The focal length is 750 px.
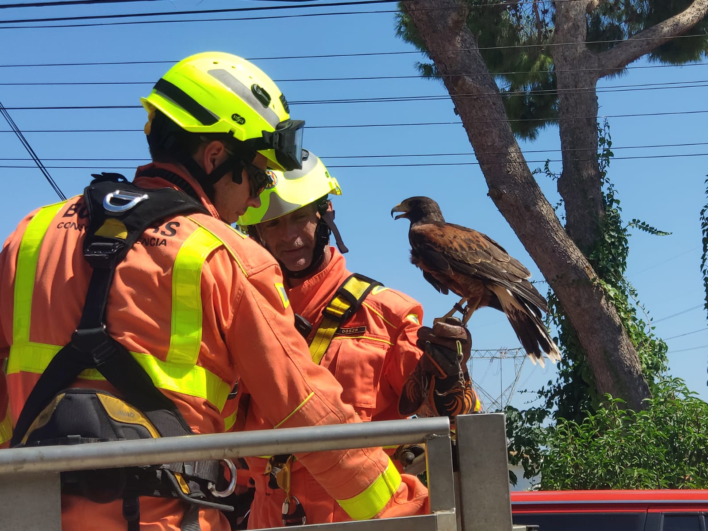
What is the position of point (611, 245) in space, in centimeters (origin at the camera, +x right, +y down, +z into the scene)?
(407, -32, 1180)

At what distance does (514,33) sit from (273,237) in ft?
39.9

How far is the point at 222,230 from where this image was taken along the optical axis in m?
1.99

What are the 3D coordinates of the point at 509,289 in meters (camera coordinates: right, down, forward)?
(0.95, 0.15, 4.60)

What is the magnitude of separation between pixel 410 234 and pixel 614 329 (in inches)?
265

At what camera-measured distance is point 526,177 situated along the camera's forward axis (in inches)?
411

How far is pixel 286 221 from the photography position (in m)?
3.64

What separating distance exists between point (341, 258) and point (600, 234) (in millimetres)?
9216

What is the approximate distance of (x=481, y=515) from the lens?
1.68 meters

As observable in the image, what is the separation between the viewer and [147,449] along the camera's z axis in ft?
4.90

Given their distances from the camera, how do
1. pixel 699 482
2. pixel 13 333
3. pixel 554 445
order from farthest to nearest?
pixel 554 445 > pixel 699 482 > pixel 13 333

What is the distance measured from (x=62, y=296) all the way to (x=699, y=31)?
14730 millimetres

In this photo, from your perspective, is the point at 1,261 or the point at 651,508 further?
the point at 651,508

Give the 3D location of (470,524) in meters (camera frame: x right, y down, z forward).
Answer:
(0.26, 0.58, 1.67)

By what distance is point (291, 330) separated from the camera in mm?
2002

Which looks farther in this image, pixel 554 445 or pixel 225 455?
pixel 554 445

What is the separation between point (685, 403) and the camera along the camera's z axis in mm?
8891

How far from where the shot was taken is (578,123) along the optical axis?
12.1 m

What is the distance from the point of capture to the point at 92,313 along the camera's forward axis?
178cm

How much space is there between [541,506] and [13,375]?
387 centimetres

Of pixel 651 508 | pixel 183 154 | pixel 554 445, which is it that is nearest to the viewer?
pixel 183 154

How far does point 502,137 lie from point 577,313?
278 cm

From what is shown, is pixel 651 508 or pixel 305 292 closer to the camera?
pixel 305 292
